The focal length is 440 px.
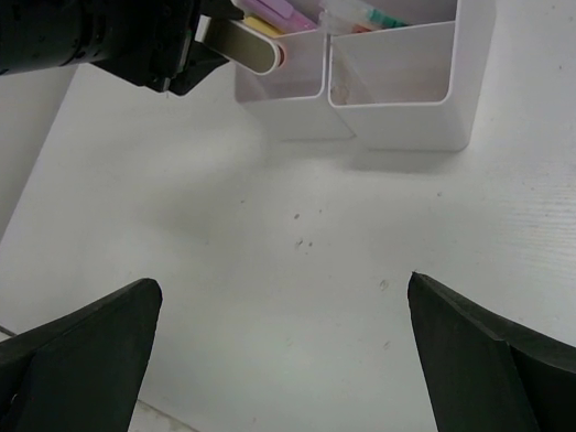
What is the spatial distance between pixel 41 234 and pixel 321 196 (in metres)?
0.45

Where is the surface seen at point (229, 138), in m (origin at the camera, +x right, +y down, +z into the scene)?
(-0.065, -0.086, 0.488)

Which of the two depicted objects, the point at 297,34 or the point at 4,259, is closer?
the point at 297,34

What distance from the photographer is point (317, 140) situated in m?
0.42

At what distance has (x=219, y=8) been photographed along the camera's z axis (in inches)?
11.65

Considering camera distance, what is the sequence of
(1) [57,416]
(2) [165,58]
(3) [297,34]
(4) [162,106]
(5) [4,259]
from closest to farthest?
(1) [57,416], (2) [165,58], (3) [297,34], (4) [162,106], (5) [4,259]

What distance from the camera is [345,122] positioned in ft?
1.23

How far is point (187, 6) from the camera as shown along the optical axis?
0.26 meters

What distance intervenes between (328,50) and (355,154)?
9.6 centimetres

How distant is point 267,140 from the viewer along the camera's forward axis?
1.500ft

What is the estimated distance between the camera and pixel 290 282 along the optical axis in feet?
1.25

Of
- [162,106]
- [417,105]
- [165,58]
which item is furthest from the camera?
[162,106]

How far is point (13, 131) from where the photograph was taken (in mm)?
716

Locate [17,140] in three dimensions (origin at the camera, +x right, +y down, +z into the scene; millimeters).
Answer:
(-443, -123, 720)

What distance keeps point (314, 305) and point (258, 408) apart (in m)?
0.10

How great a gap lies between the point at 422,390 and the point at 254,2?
33.1 cm

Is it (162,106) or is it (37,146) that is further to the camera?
(37,146)

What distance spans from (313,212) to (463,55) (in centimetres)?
17.5

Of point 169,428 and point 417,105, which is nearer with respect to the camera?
point 417,105

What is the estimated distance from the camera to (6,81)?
0.70 meters

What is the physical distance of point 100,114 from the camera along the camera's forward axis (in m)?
0.66

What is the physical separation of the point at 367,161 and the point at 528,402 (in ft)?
1.07

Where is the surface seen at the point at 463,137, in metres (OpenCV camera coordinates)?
(0.134, -0.060, 0.330)
